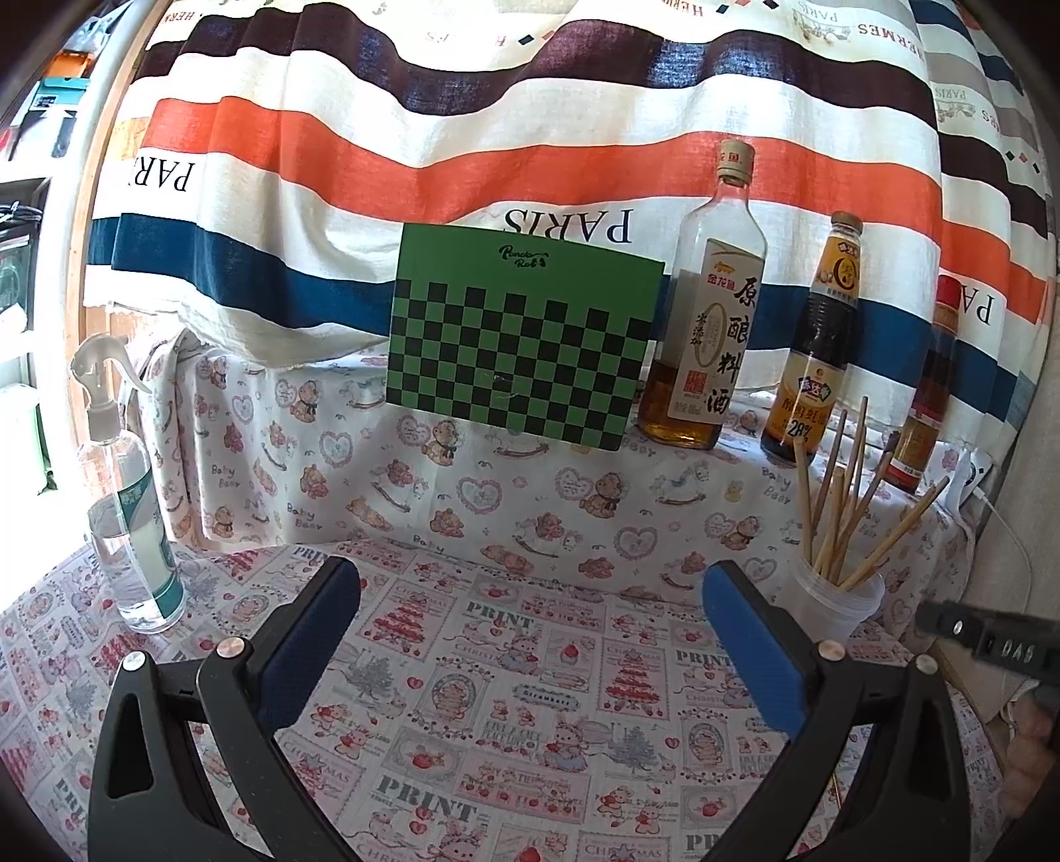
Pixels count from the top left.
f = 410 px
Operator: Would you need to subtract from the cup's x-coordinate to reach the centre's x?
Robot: yes
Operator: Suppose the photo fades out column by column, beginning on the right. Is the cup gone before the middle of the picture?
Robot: yes
